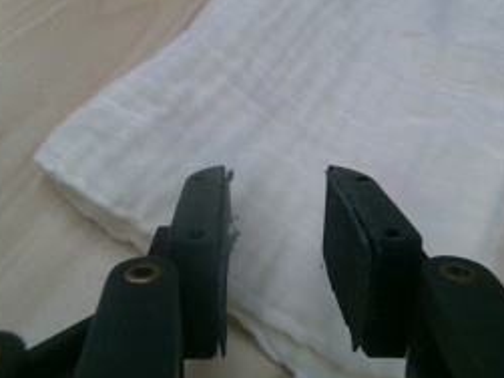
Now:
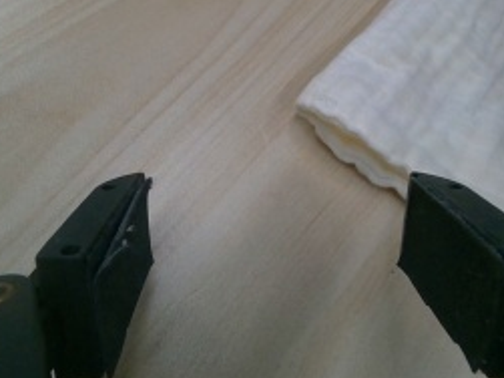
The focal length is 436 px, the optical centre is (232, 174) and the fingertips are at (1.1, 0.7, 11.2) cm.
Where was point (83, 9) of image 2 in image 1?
[8, 33]
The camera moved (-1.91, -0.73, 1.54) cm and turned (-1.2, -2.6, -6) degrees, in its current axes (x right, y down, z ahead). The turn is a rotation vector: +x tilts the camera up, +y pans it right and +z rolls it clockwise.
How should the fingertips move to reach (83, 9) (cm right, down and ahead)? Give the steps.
Same point in image 1: (8, 33)
Lens distortion: small
With the camera's turn undone = (8, 33) rotated by (1.2, 2.6, 6) degrees = (47, 5)
Parallax in x = 47 - 83 = -36 px
Pixels from centre = 47 - 232 = -185 px
Depth = (focal length · move right - pixels from centre · move ahead) / parallax = (436 · (-1.91) - (-185) · 1.54) / (-36) = (-832.76 - (-284.9)) / (-36) = -547.86 / (-36) = 15.2 cm
Right of the camera = (x - centre x) · depth / focal length = (83 - 232) · 15.2 / 436 = -5.2 cm
Down from the camera = (y - centre y) · depth / focal length = (9 - 174) · 15.2 / 436 = -5.8 cm
Offset = (right, down, depth) - fingertips = (-5.2, -5.8, 15.2) - (1.1, 0.7, 11.2) = (-6.3, -6.5, 4.0) cm
Between the fingers? no
